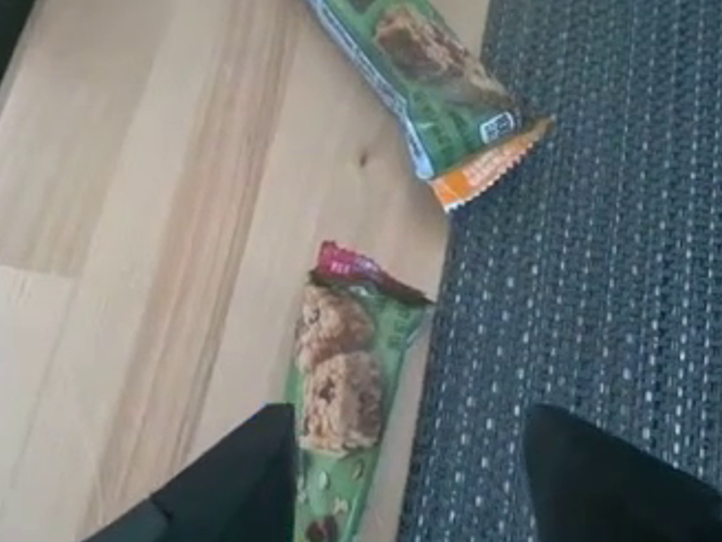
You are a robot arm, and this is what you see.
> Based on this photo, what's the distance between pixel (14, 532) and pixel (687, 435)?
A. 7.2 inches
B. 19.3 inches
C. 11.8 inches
A. 7.2 inches
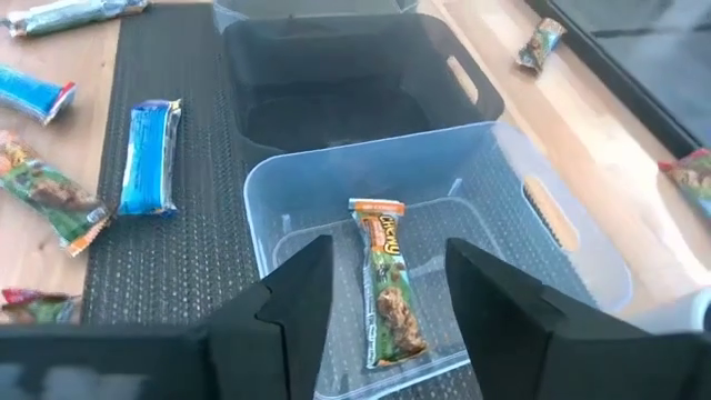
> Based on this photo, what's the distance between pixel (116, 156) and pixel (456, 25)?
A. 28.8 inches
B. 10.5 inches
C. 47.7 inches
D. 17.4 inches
D. 17.4 inches
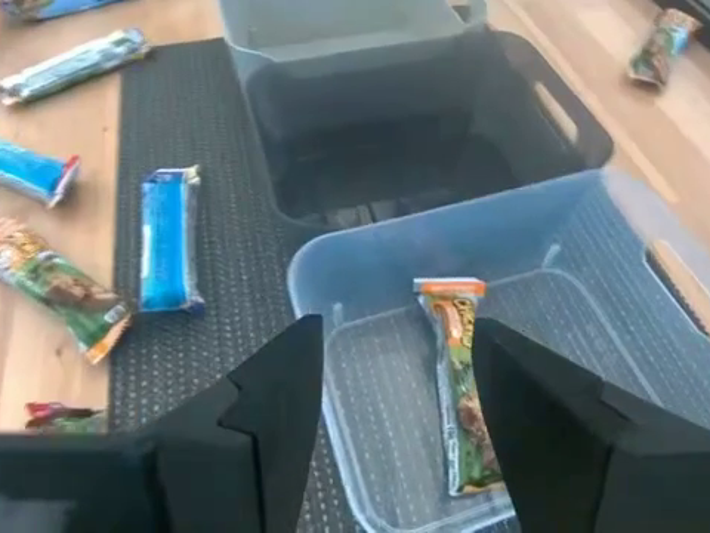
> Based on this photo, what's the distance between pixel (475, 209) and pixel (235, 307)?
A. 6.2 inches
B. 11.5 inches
A. 6.2 inches
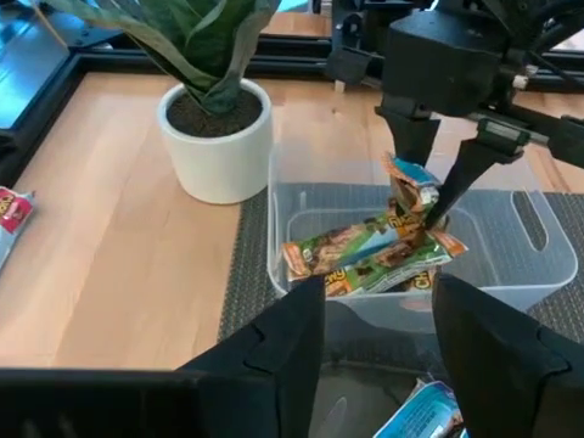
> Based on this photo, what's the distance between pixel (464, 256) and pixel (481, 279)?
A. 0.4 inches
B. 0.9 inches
B. 0.9 inches
